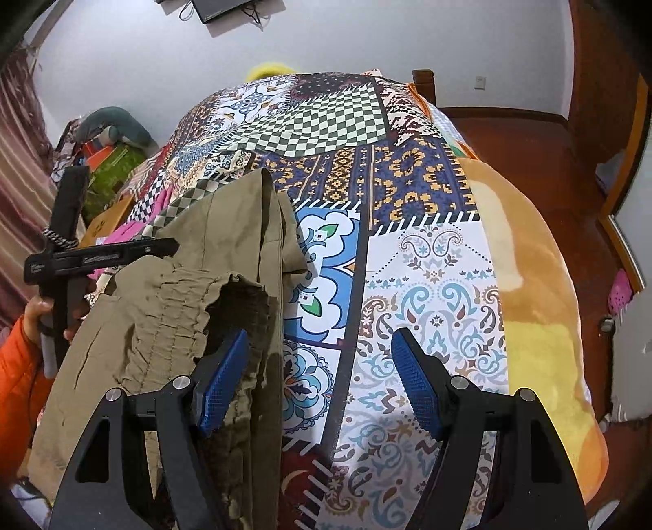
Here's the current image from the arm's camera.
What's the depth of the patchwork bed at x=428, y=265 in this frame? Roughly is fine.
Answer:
0.17 m.
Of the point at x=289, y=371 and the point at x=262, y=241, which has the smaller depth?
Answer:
The point at x=289, y=371.
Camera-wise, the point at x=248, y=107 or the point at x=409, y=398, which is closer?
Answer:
The point at x=409, y=398.
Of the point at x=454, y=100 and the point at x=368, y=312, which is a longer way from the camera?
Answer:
The point at x=454, y=100.
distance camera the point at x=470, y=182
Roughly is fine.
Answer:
0.19 m.
